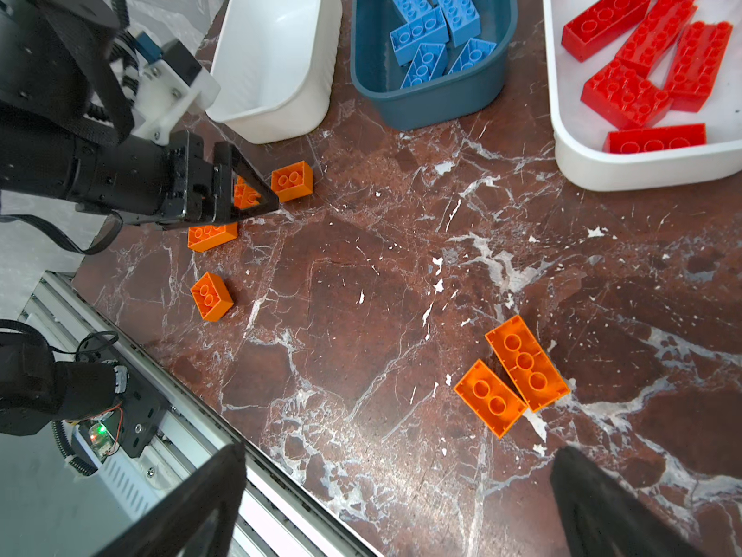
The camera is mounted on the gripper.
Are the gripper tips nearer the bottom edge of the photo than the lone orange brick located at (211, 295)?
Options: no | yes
yes
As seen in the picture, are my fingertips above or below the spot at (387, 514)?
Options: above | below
above
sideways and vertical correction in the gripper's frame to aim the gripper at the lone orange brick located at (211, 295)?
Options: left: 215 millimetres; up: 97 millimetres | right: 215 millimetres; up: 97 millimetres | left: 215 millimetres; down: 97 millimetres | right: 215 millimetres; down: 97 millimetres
left: 215 millimetres; down: 97 millimetres
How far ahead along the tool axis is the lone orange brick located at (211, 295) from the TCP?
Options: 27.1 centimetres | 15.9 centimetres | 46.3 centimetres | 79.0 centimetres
27.1 centimetres
